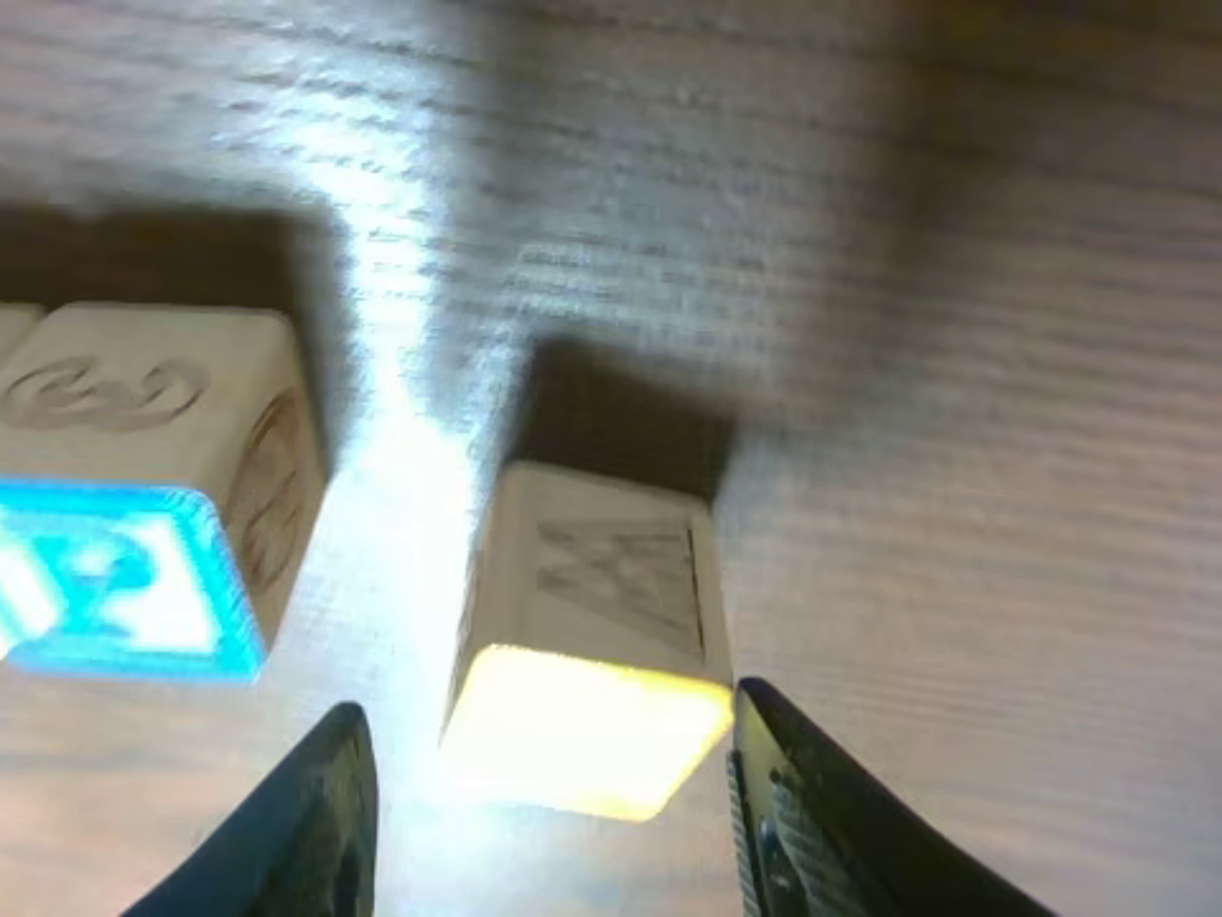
Could you tell me the width of the cube near (591, 676), in millimetres? -> About 30 mm
length the cube near (591, 676) please
Report lengths in millimetres. -> About 42 mm
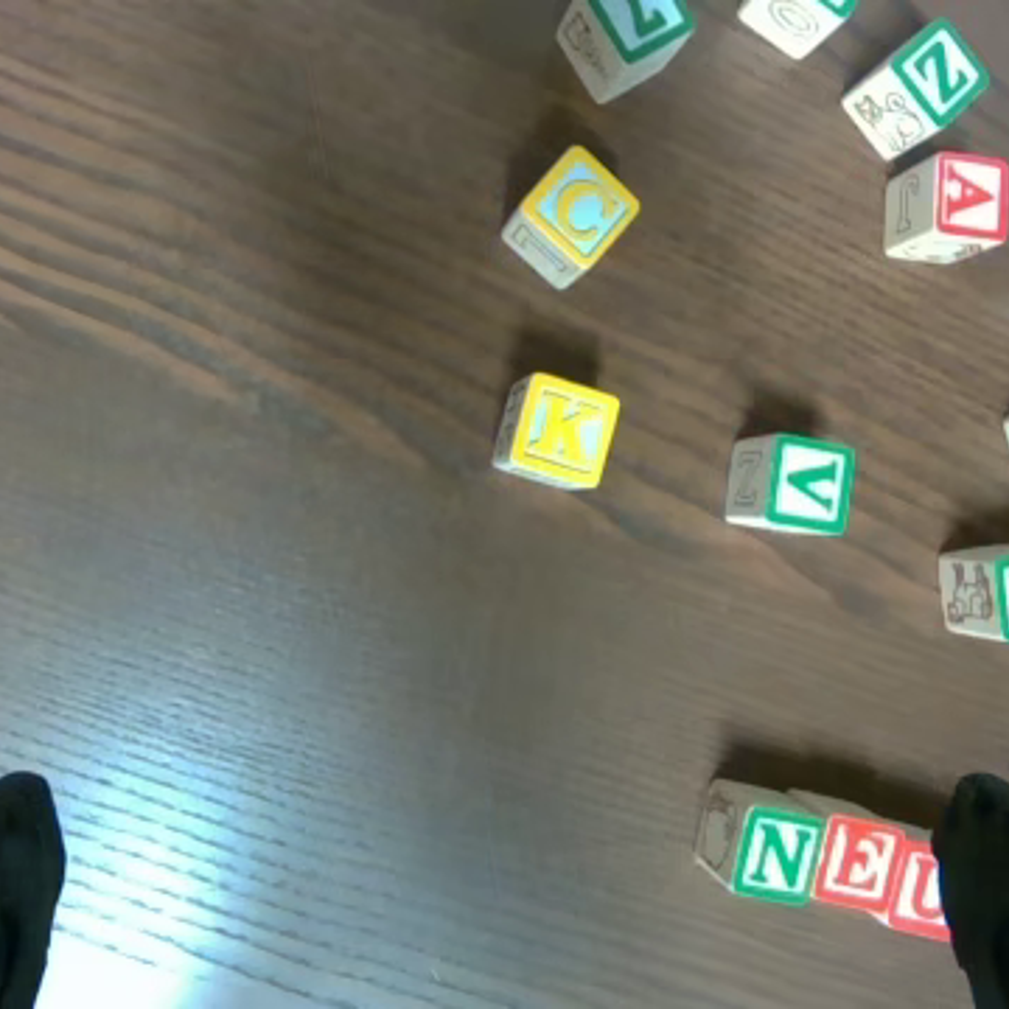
Could you tell me the width of the yellow cube near (556, 430), in millimetres? -> About 34 mm
